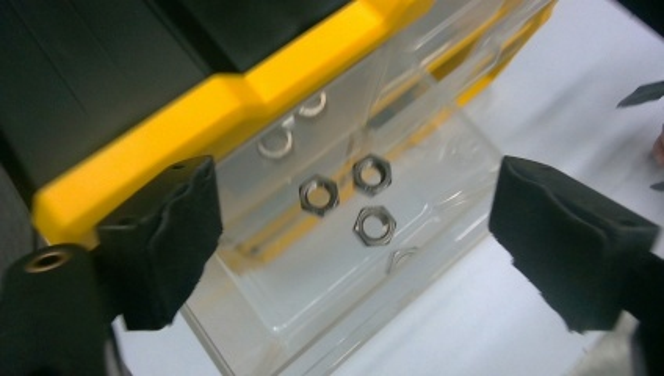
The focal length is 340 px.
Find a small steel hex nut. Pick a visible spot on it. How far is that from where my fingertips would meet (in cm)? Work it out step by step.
Where the fingertips would meet: at (362, 194), depth ≈ 11.2 cm
Small steel hex nut: at (371, 212), depth ≈ 41.7 cm
Forward = object depth - fingertip depth = 41.7 - 11.2 = 30.5 cm
Right of the fingertips ≈ 3.9 cm
Down from the fingertips ≈ 2.7 cm
Distance = sqrt(forward^2 + right^2 + down^2) = sqrt(30.5^2 + 3.9^2 + 2.7^2) = 30.9 cm
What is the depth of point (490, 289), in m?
0.400
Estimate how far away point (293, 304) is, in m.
0.387
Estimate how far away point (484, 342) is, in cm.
38.4
